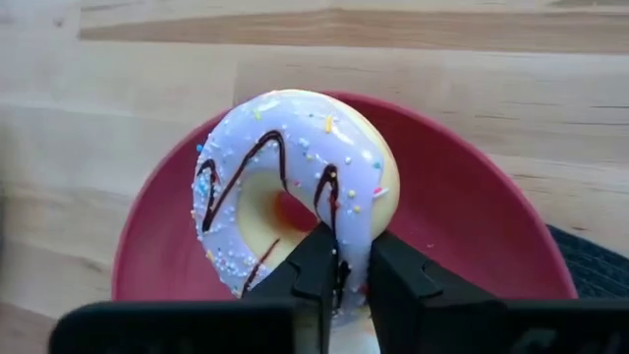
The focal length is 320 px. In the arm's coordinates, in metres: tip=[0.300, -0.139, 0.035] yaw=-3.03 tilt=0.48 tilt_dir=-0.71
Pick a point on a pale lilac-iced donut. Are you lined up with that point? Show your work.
Pale lilac-iced donut: at (285, 187)
Where the gripper would land: (349, 232)
Gap right in the image ~ -0.016 m
Gap up in the image ~ 0.016 m
Image right, in the arm's axes = (cos(yaw), sin(yaw)) = (cos(-3.03), sin(-3.03)) = (-0.994, -0.111)
Image up, in the arm's axes = (-sin(yaw), cos(yaw)) = (0.111, -0.994)
Move = gap right * image right + gap up * image up = -0.016 * (-0.994, -0.111) + 0.016 * (0.111, -0.994) = (0.018, -0.014) m
Goal = tip + move = (0.300, -0.139) + (0.018, -0.014) = (0.318, -0.153) m
Distance to move = sqrt(0.018**2 + (-0.014)**2) = 0.023 m
Lined up (within 0.02 m)? 0.023 >= 0.02, so no
